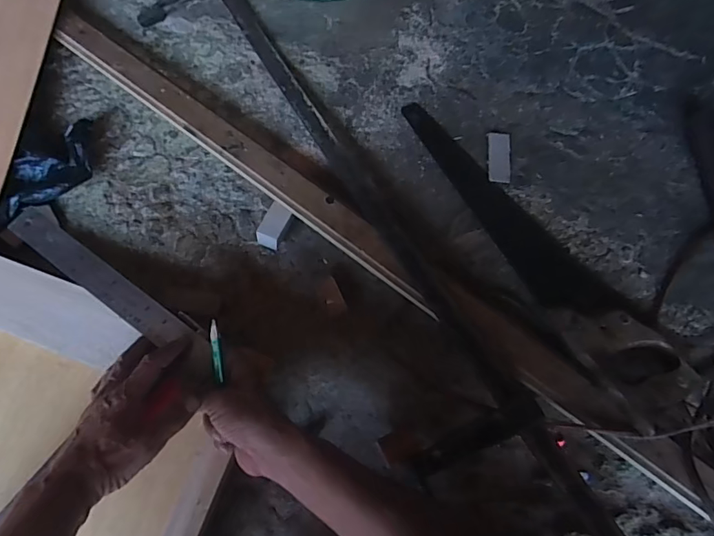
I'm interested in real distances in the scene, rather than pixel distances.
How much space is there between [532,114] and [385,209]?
0.29 meters

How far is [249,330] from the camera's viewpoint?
1.933 feet

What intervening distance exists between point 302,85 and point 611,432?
61.6 cm

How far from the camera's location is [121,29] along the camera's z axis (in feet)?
2.40

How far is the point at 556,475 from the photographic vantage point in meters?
0.48

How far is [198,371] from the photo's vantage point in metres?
0.47

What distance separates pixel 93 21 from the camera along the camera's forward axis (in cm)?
72.9

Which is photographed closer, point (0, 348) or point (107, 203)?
point (0, 348)

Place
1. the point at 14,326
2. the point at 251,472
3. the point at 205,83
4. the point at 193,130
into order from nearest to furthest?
the point at 251,472
the point at 14,326
the point at 193,130
the point at 205,83

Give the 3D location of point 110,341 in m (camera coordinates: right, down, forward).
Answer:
(-0.279, 0.083, 0.510)

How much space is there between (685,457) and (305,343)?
452 mm

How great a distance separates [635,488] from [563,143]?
1.532 ft

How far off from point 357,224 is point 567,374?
1.019 feet

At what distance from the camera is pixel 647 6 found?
77.9 centimetres

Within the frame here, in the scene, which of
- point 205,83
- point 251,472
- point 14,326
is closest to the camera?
point 251,472

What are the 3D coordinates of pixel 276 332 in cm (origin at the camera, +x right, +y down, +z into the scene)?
(-10.5, 8.3, 59.1)

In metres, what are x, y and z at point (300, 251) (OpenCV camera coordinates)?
(-0.077, -0.022, 0.623)

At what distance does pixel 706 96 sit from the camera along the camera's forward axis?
719 mm

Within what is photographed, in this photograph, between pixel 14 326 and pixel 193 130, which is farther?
pixel 193 130

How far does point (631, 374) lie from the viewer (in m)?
0.57

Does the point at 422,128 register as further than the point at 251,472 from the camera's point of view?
Yes

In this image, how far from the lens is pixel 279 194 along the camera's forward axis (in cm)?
60.2

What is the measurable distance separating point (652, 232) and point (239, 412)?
0.59m
